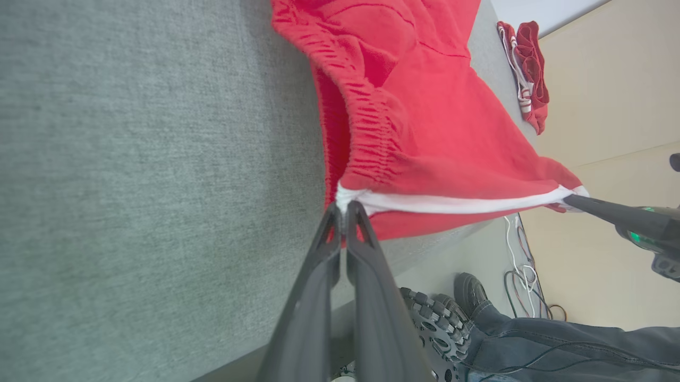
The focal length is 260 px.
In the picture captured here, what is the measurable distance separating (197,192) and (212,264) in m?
0.033

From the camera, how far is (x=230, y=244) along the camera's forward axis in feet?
0.402

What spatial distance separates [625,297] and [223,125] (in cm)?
137.5

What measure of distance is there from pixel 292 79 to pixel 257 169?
0.061 metres

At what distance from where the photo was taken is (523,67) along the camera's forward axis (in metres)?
0.430

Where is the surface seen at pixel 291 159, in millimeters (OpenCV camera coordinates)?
(-28, -25, 148)

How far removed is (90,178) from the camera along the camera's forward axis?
91 mm

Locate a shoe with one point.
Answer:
(470, 289)

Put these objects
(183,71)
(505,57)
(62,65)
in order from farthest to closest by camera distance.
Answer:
(505,57)
(183,71)
(62,65)

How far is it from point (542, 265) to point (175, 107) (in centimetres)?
133.4

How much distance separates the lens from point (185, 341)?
0.353ft

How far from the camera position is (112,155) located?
96 millimetres

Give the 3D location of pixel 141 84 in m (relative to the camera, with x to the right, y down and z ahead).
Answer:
(-0.083, -0.049, 0.104)

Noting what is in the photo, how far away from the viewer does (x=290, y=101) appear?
15.1 centimetres

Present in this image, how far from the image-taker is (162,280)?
0.104 metres

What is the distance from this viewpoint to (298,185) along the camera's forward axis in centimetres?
14.9

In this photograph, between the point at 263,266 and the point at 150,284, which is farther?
the point at 263,266

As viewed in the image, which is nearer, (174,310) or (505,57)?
(174,310)
